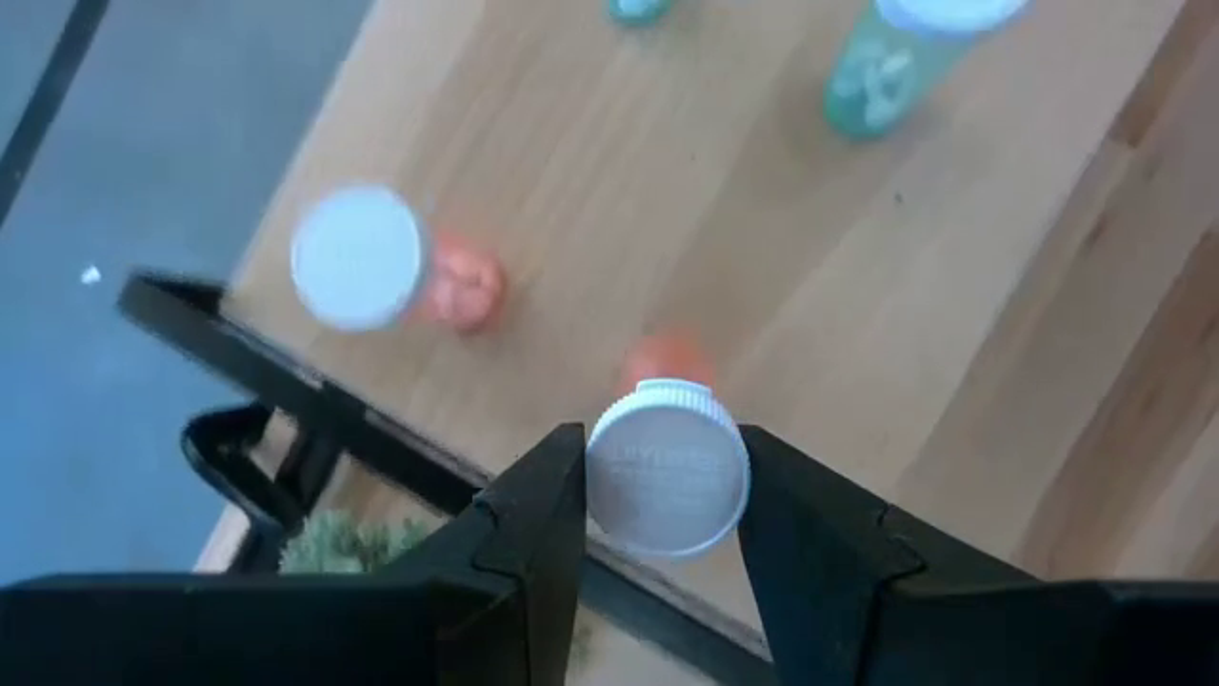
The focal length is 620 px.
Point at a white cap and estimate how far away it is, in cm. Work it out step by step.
Pixel: (362, 246)
Endpoints: (309, 309), (410, 208)
Size in the image = √((410 - 309)² + (309 - 208)²) = 143 px
Real size ≈ 2.7 cm
Depth = focal length × real size / size in the image = 620 × 2.7 / 143 = 11.7 cm
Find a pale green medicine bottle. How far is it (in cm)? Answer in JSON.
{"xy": [911, 39], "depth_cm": 11.4}
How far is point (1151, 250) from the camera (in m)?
0.287
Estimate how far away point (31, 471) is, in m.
1.367
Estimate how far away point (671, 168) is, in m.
0.168
